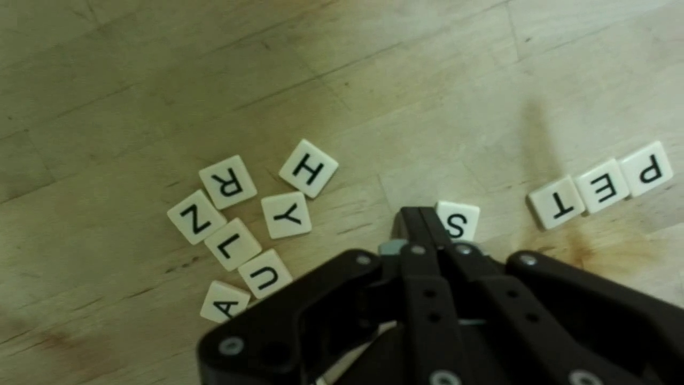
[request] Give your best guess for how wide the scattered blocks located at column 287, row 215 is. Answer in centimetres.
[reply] 1.9 centimetres wide.
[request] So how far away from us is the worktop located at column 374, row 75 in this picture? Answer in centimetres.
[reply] 15.8 centimetres from the camera.
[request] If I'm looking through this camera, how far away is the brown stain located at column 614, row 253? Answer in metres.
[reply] Close to 0.180 metres.
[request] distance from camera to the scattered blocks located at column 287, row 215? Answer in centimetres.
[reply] Looks like 16.8 centimetres.
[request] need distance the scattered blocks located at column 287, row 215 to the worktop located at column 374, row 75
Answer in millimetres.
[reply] Straight line: 69 millimetres.
